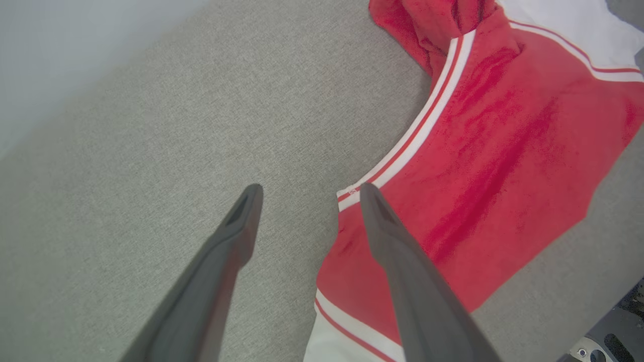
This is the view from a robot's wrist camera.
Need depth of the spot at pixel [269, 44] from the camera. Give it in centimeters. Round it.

26

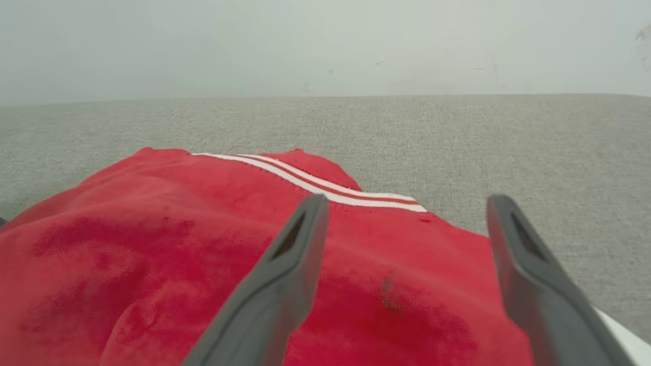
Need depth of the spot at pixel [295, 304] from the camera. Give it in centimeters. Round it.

9

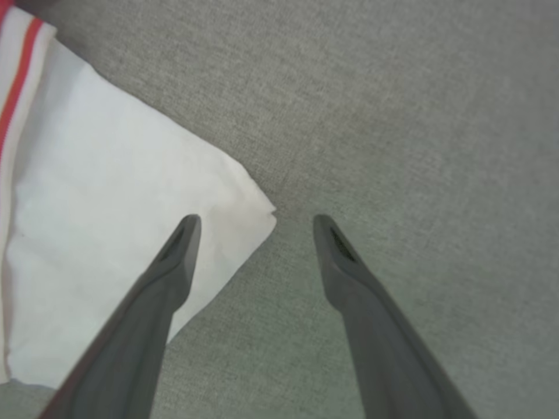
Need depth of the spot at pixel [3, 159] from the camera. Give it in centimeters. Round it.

10

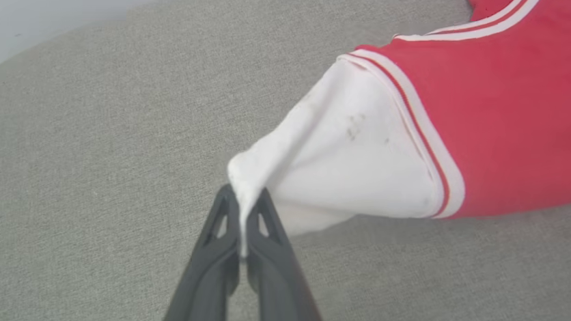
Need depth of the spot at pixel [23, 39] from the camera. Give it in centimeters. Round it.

54

